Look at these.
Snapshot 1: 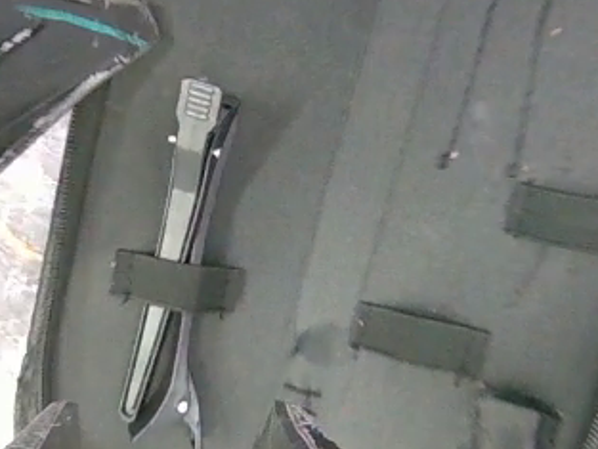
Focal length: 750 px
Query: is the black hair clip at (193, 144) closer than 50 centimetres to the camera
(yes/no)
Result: yes
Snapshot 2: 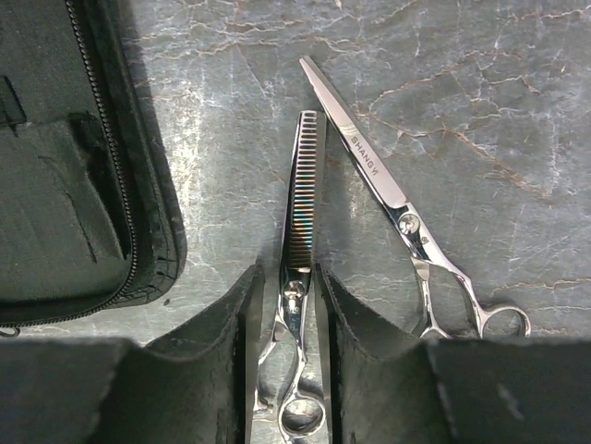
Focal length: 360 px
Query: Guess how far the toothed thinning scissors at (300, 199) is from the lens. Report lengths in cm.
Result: 13.7 centimetres
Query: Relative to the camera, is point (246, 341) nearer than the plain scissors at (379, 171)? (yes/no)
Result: yes
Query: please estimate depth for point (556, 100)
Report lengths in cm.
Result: 13.1 centimetres
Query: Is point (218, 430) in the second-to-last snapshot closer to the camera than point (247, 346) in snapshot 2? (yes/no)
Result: no
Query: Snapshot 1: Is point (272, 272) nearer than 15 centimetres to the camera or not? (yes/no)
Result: no
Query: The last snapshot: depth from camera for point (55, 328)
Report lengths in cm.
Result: 16.3 centimetres
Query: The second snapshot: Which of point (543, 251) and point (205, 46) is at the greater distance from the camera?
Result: point (543, 251)
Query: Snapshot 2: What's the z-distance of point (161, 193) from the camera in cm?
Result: 14.2 centimetres
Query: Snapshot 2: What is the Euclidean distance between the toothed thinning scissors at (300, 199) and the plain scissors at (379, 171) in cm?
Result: 3.2 centimetres
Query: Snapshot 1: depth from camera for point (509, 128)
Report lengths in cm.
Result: 25.1 centimetres
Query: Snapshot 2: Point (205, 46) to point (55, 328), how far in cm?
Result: 14.0 centimetres
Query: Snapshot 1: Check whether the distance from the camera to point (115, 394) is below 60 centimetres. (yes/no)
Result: yes
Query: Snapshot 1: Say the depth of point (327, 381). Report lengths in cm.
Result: 26.9 centimetres
